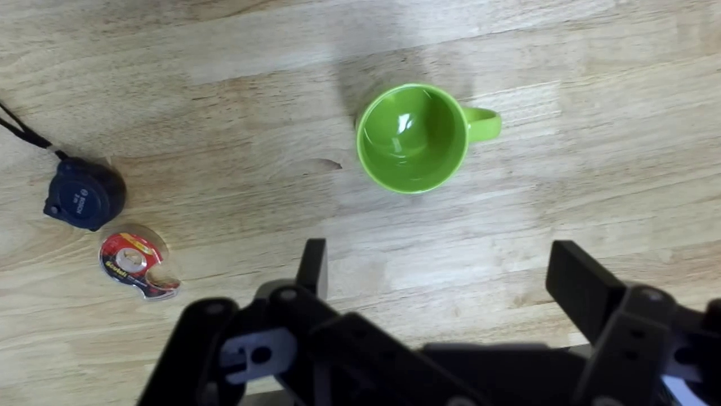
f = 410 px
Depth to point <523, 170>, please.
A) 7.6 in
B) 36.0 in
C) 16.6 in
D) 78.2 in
C
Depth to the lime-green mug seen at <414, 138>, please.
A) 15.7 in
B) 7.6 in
A
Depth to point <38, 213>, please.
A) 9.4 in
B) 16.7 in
B
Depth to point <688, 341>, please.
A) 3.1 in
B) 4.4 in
B
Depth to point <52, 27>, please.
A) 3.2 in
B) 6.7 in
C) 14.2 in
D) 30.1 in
C
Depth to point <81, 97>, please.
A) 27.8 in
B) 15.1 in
B
